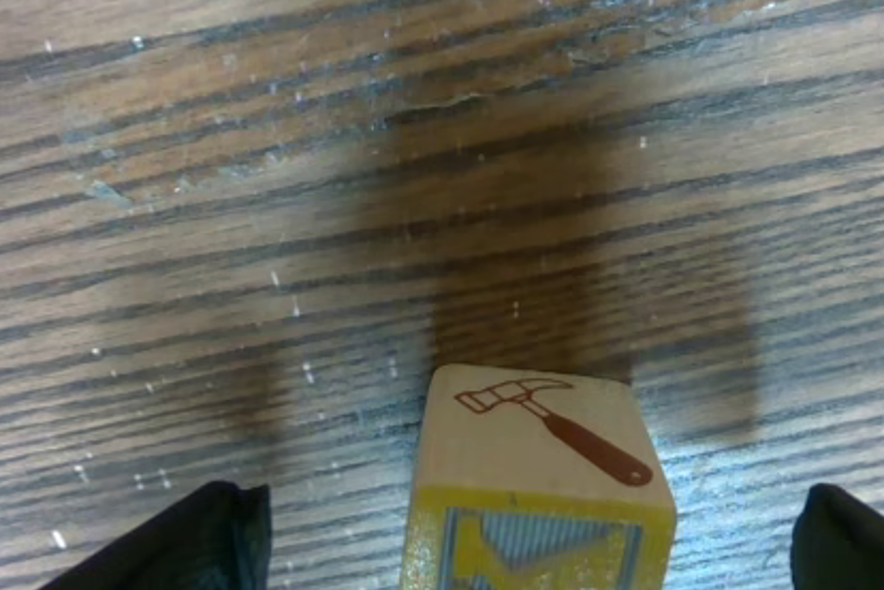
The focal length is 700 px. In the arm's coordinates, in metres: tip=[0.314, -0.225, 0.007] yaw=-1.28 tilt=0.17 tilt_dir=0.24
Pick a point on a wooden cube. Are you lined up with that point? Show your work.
Wooden cube: at (539, 535)
Going straight down, the gripper lands at: (499, 522)
Offset right in the picture ≈ 0.004 m
Offset up in the picture ≈ 0.009 m
Picture right, in the arm's axes = (cos(yaw), sin(yaw)) = (cos(-1.28), sin(-1.28)) = (0.287, -0.958)
Picture up, in the arm's axes = (-sin(yaw), cos(yaw)) = (0.958, 0.287)
Move = offset right · picture right + offset up · picture up = 0.004 · (0.287, -0.958) + 0.009 · (0.958, 0.287) = (0.010, -0.001) m
New position = tip + move = (0.314, -0.225) + (0.010, -0.001) = (0.324, -0.226) m
Length of the move = √(0.010² + (-0.001)²) = 0.010 m
Lined up (within 0.02 m)? 0.010 < 0.02, so yes
